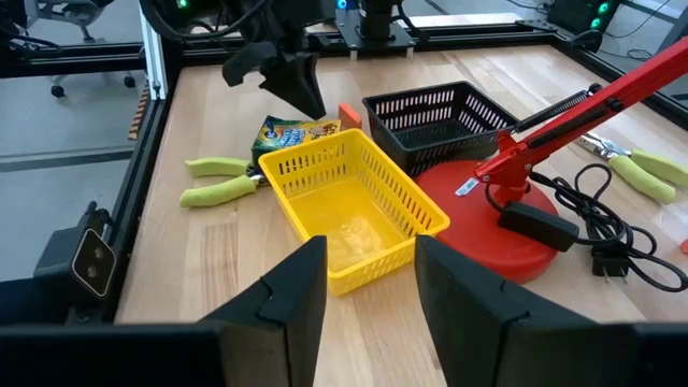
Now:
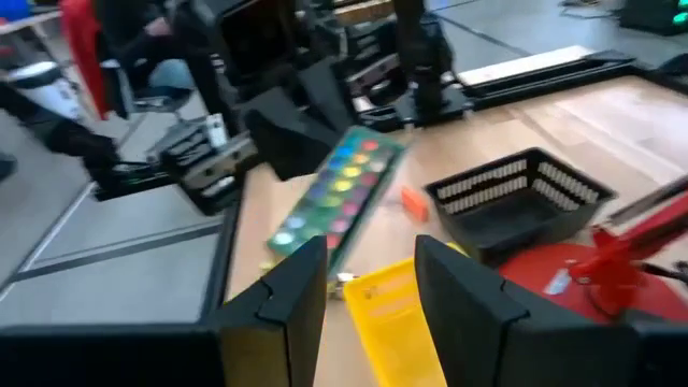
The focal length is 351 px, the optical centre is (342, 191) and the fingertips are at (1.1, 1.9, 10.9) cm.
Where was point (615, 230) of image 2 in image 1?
[518, 135]
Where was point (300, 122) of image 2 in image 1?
out of view
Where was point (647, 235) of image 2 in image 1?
[540, 139]
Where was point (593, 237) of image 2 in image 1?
[499, 143]
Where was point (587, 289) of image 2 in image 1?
[487, 188]
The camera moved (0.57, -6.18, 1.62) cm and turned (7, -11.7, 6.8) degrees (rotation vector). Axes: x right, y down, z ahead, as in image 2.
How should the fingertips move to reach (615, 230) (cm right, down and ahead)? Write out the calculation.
Match in image 1: (518, 135)
Lens distortion: small
Without the rotation = (518, 135) rotated by (-7, 11.7, -6.8) degrees = (608, 146)
Disparity in y = 146 − 230 = -84 px
Pixels from centre = 146 − 191 = -45 px
Depth = (focal length × move down − pixels from centre × move ahead) ÷ disparity = (351 × (-6.18) − (-45) × 1.62) ÷ (-84) = (-2169.18 − (-72.9)) ÷ (-84) = -2096.28 ÷ (-84) = 25.0 cm
Right of the camera ≈ 19.7 cm
Down from the camera ≈ 2.8 cm
From the fingertips = (right, down, depth) − fingertips = (19.7, 2.8, 25.0) − (1.1, 1.9, 10.9) = (18.6, 0.9, 14.1) cm
Between the fingers? no
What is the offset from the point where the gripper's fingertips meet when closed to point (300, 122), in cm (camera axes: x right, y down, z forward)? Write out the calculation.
Match in image 1: out of view, so can't triangulate
Depth ≈ 20.2 cm
Right of the camera = (x − centre x) × depth ÷ focal length = (300 − 342) × 20.2 ÷ 351 = -2.4 cm
Down from the camera = (y − centre y) × depth ÷ focal length = (122 − 191) × 20.2 ÷ 351 = -4.0 cm
From the fingertips = (right, down, depth) − fingertips = (-2.4, -4.0, 20.2) − (1.1, 1.9, 10.9) = (-3.5, -5.9, 9.3) cm
Between the fingers? no
